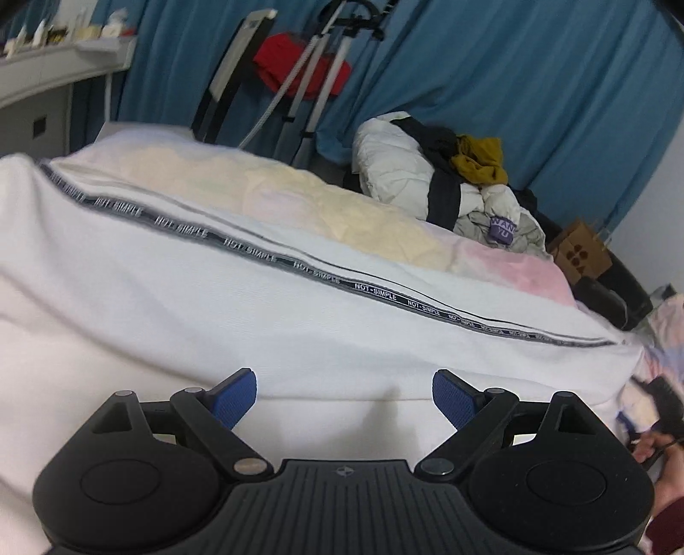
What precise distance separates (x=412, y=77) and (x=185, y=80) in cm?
104.5

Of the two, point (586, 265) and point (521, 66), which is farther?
point (586, 265)

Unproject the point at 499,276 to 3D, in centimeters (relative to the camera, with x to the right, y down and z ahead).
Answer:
(22.4, -3.0, 43.9)

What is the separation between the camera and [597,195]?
1401 millimetres

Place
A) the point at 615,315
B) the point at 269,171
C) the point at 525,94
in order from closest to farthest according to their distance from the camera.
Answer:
the point at 269,171 → the point at 615,315 → the point at 525,94

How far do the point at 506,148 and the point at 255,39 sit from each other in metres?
1.229

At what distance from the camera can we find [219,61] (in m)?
1.055

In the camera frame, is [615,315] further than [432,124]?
No

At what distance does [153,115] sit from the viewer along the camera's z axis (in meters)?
1.193

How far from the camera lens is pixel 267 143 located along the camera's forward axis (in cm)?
128.6

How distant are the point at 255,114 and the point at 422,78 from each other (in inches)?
30.04

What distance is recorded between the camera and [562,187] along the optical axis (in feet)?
4.596

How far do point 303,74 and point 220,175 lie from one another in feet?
3.467

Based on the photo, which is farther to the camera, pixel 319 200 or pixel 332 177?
pixel 332 177

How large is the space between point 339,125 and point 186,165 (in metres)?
1.239

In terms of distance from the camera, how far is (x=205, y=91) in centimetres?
107.7

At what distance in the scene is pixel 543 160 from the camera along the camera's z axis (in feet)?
4.396

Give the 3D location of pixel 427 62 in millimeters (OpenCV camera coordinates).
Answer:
(351, -1036, 1110)

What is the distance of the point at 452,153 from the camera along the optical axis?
1053 millimetres

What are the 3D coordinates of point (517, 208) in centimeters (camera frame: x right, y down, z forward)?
(56.6, -29.3, 93.8)

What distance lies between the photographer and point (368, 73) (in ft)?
3.815

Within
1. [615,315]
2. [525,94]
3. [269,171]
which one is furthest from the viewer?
[525,94]

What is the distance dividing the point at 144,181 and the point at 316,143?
3.772ft
